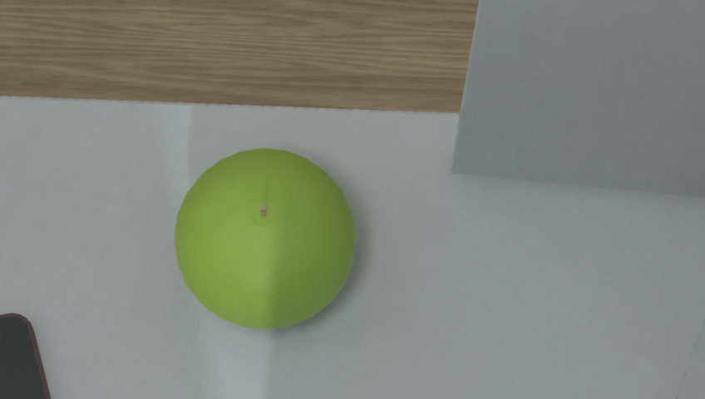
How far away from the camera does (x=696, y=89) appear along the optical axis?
1005 mm

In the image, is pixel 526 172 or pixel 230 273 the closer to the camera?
pixel 230 273

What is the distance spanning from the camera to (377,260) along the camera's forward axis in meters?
1.13

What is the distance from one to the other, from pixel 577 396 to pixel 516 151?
0.12 metres

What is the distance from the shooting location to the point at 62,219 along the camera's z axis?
3.729ft

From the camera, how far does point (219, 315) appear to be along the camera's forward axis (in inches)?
42.67

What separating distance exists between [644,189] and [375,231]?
0.13 meters

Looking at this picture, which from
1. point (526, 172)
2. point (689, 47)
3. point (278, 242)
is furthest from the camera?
point (526, 172)

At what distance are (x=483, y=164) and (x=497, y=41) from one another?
0.519 ft

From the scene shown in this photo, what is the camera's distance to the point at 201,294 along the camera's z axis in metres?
1.08

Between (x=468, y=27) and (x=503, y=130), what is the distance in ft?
2.53

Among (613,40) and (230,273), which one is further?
(230,273)

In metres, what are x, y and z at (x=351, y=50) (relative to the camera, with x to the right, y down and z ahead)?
(-0.001, -0.115, 1.834)

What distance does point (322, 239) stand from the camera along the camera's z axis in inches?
41.88

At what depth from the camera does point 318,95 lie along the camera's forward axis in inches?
71.74

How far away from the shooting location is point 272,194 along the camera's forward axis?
41.82 inches

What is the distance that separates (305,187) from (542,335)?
0.466 feet

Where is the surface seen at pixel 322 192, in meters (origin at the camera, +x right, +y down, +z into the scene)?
(-0.014, -0.003, 1.072)

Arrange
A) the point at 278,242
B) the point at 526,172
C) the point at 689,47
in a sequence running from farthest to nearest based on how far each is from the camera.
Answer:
1. the point at 526,172
2. the point at 278,242
3. the point at 689,47

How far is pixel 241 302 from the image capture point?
41.97 inches

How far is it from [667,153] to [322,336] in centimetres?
18.3

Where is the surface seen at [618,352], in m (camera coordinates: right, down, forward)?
(0.125, 0.072, 1.121)
